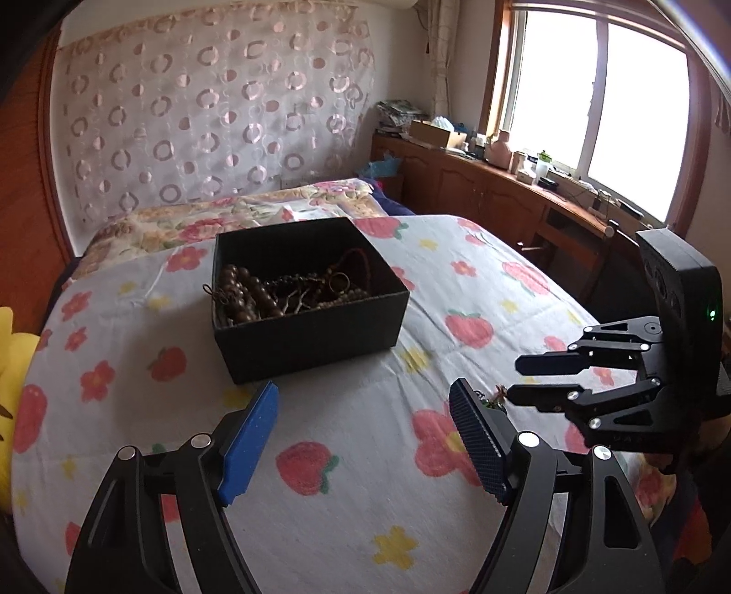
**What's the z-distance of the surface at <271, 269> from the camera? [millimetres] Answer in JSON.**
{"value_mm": 257}

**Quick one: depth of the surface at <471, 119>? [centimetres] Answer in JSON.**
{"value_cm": 159.5}

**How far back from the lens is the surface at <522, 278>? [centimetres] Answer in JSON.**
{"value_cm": 34.1}

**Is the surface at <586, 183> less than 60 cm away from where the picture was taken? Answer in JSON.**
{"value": false}

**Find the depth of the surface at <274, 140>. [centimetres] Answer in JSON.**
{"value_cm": 164.7}

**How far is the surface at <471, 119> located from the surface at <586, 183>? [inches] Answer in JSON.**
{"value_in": 37.9}

